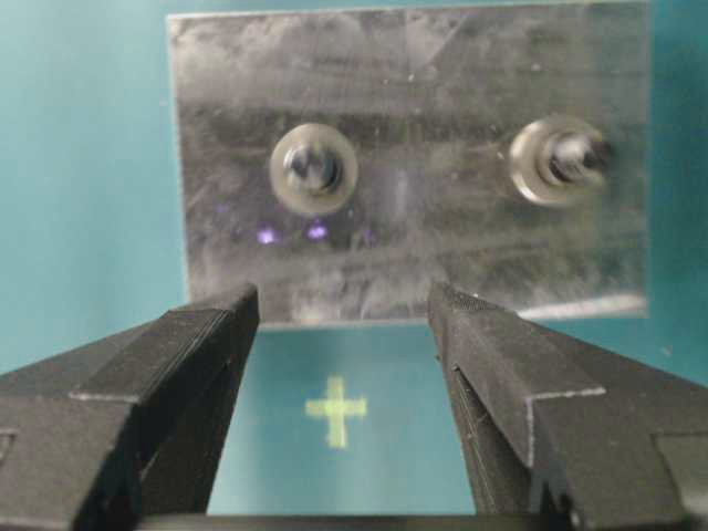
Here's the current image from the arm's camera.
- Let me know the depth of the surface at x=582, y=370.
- About 9.8cm.
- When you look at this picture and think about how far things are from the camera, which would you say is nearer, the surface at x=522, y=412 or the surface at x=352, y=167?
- The surface at x=522, y=412.
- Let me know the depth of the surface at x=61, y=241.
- About 25.3cm.
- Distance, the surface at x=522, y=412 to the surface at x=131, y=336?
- About 6.1cm.
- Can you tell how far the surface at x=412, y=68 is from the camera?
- About 22.2cm.
